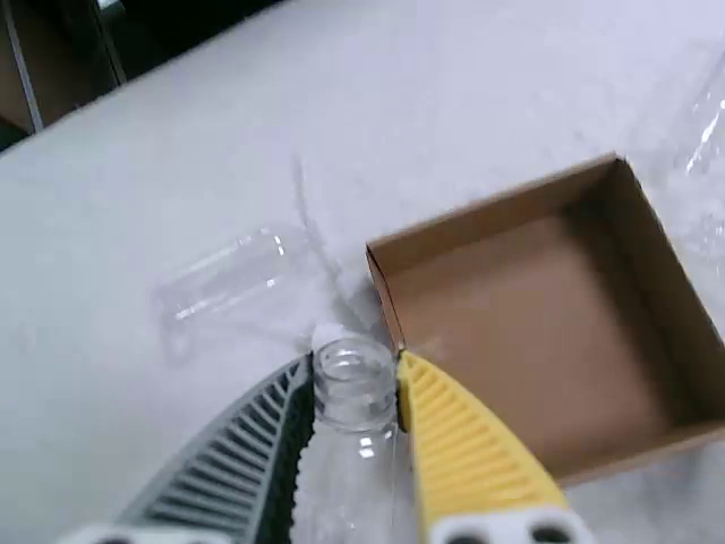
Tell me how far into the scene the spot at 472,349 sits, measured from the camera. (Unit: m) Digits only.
0.314
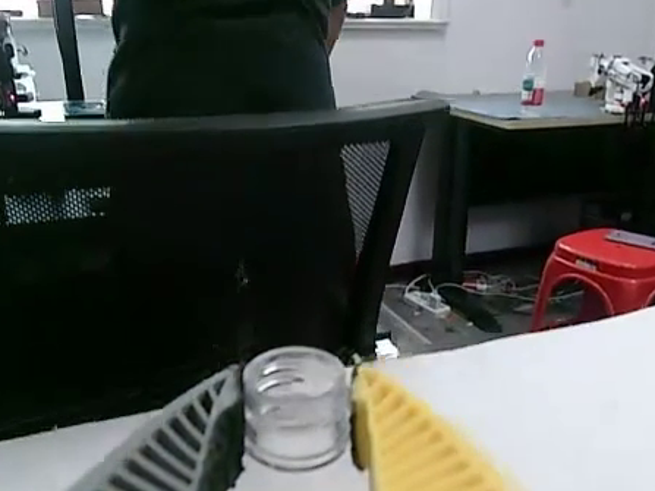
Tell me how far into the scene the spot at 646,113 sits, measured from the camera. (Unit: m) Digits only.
1.999
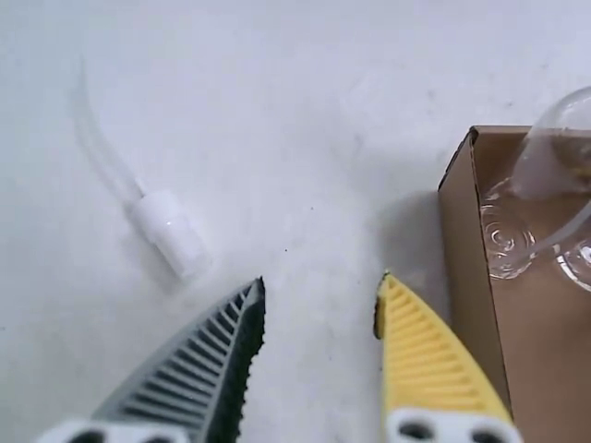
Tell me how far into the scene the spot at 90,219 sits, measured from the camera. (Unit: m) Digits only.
0.204
